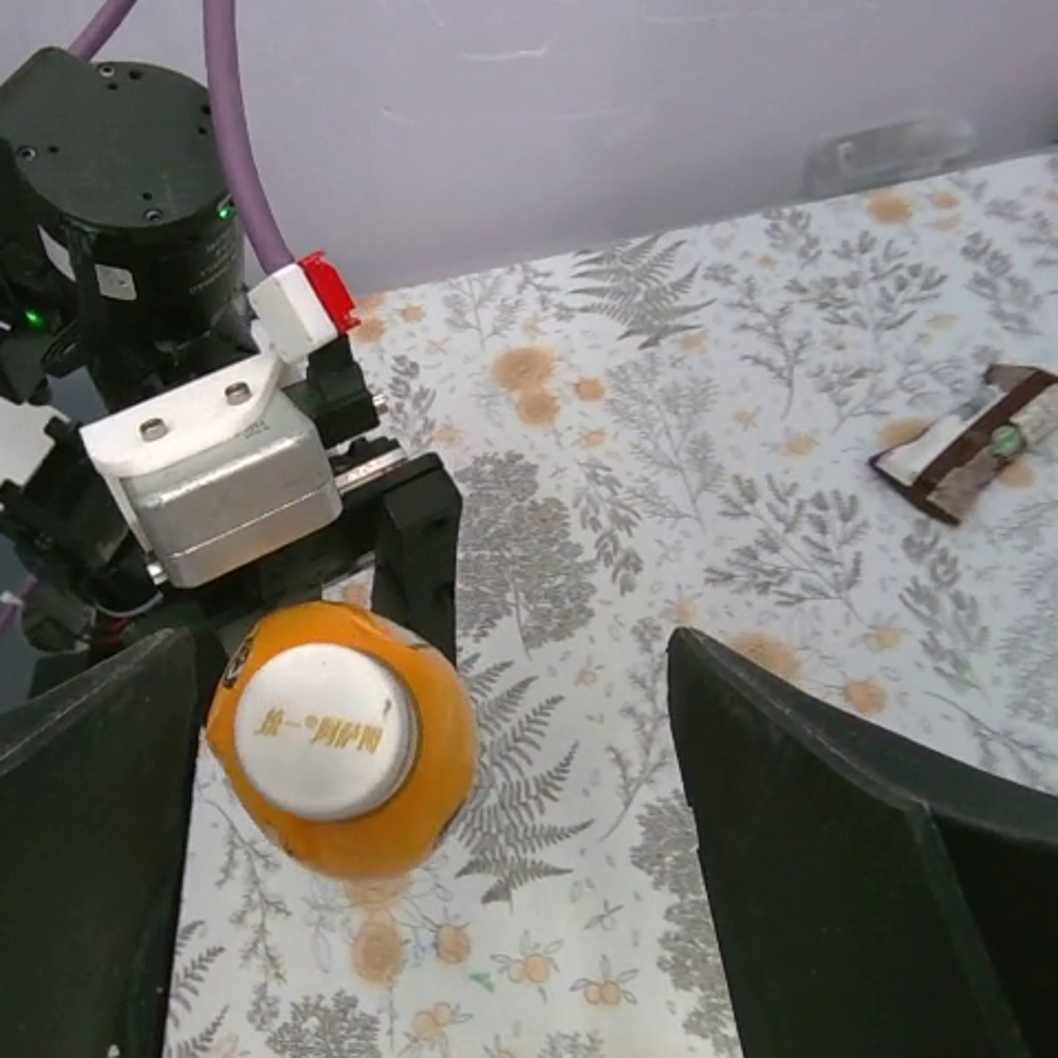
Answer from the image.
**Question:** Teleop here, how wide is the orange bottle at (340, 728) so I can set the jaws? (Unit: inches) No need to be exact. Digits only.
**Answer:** 2

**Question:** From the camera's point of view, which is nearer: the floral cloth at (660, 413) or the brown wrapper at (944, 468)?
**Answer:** brown wrapper

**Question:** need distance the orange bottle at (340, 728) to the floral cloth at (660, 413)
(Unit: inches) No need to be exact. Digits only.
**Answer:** 19

